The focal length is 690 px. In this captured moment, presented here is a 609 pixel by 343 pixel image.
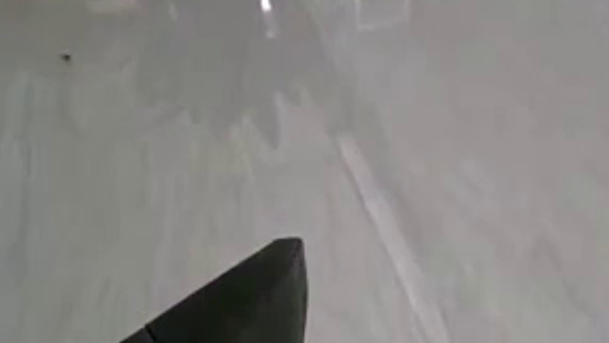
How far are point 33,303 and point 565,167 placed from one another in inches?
8.77

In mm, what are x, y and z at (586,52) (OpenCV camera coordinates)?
(154, -65, 357)

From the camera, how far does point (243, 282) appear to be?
0.090 meters

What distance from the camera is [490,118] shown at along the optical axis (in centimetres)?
32.5

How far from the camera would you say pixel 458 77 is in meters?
0.352

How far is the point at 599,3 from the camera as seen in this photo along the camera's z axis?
1.290 feet

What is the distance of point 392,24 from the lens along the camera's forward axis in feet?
1.293

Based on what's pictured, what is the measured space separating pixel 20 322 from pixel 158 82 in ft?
0.487

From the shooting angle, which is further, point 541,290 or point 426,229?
point 426,229

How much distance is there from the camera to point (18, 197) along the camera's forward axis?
0.318 m

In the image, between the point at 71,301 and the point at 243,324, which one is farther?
the point at 71,301

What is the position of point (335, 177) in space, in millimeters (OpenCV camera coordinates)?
(15, 3, 306)

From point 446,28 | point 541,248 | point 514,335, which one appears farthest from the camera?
point 446,28

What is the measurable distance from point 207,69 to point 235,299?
0.303m

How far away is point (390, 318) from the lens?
0.249 m

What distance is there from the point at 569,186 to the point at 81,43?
27.8 cm

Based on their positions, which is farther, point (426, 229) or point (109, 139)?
point (109, 139)

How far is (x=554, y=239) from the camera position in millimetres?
266

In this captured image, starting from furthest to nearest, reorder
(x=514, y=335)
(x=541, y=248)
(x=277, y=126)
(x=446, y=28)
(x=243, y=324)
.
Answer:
(x=446, y=28), (x=277, y=126), (x=541, y=248), (x=514, y=335), (x=243, y=324)

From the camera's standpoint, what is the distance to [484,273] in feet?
0.847

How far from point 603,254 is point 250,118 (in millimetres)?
175

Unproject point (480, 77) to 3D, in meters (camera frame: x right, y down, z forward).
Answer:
(0.092, -0.049, 0.350)

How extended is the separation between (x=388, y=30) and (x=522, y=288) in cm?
19.0
